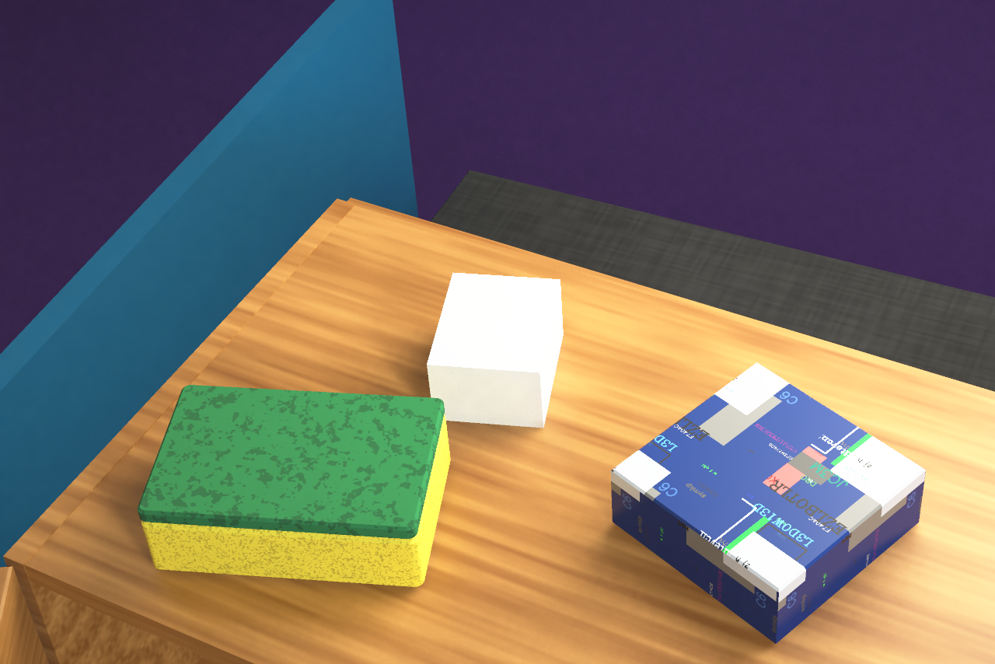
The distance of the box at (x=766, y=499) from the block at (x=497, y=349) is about 12 cm.
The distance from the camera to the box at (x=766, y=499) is 62 cm.
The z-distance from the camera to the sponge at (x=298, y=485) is 63 cm.
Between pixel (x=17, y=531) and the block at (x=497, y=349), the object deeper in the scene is pixel (x=17, y=531).
